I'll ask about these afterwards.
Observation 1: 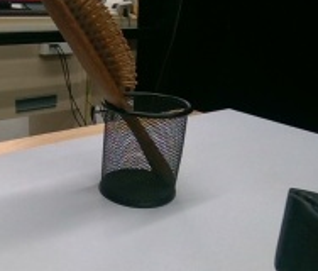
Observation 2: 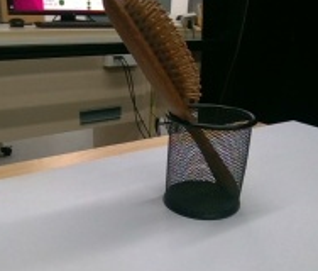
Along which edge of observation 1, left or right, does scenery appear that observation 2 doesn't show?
Right.
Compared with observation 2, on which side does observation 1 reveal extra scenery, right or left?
Right.
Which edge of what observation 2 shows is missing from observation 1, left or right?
Left.
